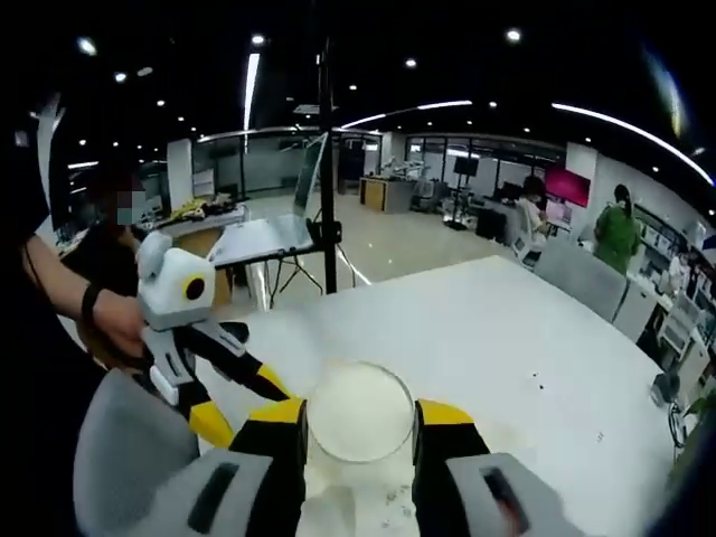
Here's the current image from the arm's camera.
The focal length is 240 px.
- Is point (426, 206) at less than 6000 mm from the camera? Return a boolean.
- True
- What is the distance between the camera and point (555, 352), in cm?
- Close to 42.2 cm.
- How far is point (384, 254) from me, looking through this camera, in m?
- Looks like 2.723 m.
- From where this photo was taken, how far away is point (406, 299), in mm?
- Close to 622 mm.
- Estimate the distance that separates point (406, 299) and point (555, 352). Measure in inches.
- Approximately 17.3 in.
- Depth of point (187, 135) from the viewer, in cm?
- 344.7 cm from the camera.
